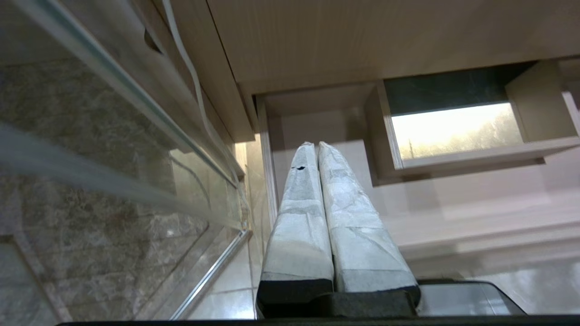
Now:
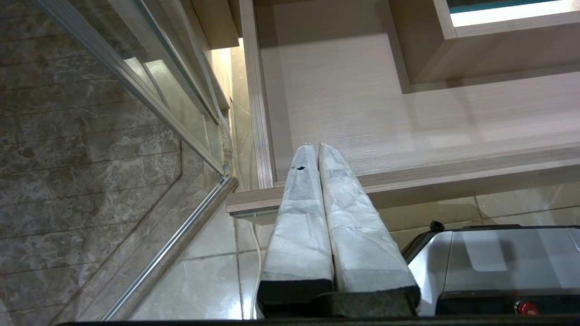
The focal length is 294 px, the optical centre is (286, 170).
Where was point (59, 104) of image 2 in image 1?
[110, 168]
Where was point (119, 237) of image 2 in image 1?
[162, 276]
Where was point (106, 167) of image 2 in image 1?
[149, 220]
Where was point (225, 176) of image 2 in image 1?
[243, 230]
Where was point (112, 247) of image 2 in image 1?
[157, 284]
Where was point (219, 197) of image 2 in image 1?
[238, 246]
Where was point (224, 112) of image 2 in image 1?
[240, 177]
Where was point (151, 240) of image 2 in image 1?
[188, 280]
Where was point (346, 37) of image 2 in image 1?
[335, 142]
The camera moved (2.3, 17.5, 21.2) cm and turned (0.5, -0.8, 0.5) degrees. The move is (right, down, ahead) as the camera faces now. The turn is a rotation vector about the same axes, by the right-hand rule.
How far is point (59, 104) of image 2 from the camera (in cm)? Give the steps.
Match in image 1: (110, 168)
Lens distortion: small
With the camera's turn undone = (110, 168) rotated by (-0.5, 0.8, -0.5) degrees = (116, 172)
Disparity in y = 172 - 104 = 68 px
Pixels from centre = 172 - 170 = 2 px
Depth = (focal length * move down - pixels from centre * move ahead) / disparity = (294 * 17.5 - 2 * 21.2) / 68 = (5145 - 42.4) / 68 = 5102.6 / 68 = 75.0 cm
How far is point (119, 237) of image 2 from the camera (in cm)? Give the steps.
Match in image 1: (162, 276)
Lens distortion: small
With the camera's turn undone = (162, 276) rotated by (-0.5, 0.8, -0.5) degrees = (167, 279)
Disparity in x = 167 - 119 = 48 px
Pixels from centre = 167 - 286 = -119 px
Depth = (focal length * move right - pixels from centre * move ahead) / disparity = (294 * 2.3 - (-119) * 21.2) / 48 = (676.2 - (-2522.8)) / 48 = 3199 / 48 = 66.6 cm
